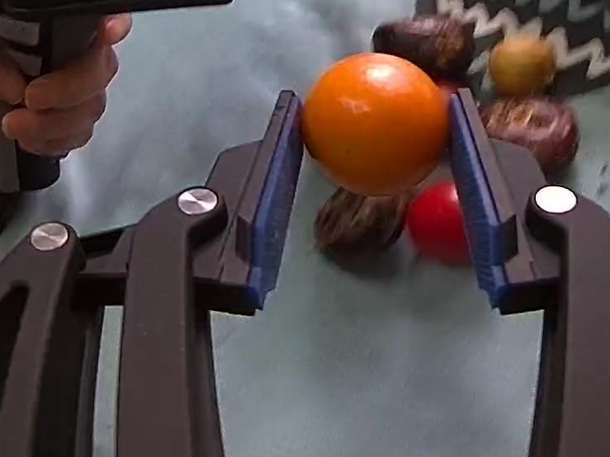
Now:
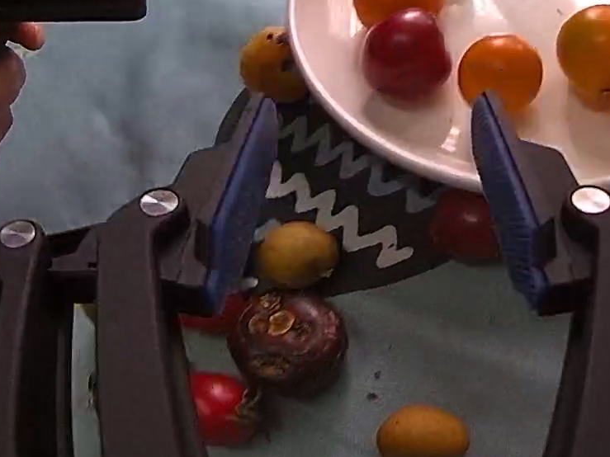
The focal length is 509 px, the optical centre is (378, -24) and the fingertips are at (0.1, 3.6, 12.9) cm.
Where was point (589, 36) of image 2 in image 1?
out of view
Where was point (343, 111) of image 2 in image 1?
out of view
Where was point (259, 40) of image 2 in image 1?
out of view
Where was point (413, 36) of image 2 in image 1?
out of view
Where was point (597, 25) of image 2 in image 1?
out of view
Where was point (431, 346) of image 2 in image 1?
out of view
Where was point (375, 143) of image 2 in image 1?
out of view
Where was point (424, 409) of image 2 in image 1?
out of view
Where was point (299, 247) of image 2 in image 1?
[525, 53]
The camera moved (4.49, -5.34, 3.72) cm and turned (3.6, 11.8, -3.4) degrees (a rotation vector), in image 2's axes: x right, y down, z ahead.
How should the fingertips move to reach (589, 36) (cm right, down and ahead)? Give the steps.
Match in image 1: out of view, so can't triangulate
Depth by eye ≈ 19.1 cm
Right of the camera ≈ 8.5 cm
Down from the camera ≈ 2.4 cm
From the fingertips = (right, down, depth) − fingertips = (8.5, 2.4, 19.1) − (0.1, 3.6, 12.9) = (8.4, -1.2, 6.2) cm
Is that point where the fingertips would close? no
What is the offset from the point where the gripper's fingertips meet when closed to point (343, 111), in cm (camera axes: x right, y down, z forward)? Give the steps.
Match in image 1: out of view, so can't triangulate
Depth by eye ≈ 19.1 cm
Right of the camera = (x − centre x) × depth / focal length = (343 − 378) × 19.1 / 509 = -1.3 cm
Down from the camera = (y − centre y) × depth / focal length = (111 − (-24)) × 19.1 / 509 = 5.1 cm
From the fingertips = (right, down, depth) − fingertips = (-1.3, 5.1, 19.1) − (0.1, 3.6, 12.9) = (-1.4, 1.5, 6.2) cm
Is that point where the fingertips would close? no
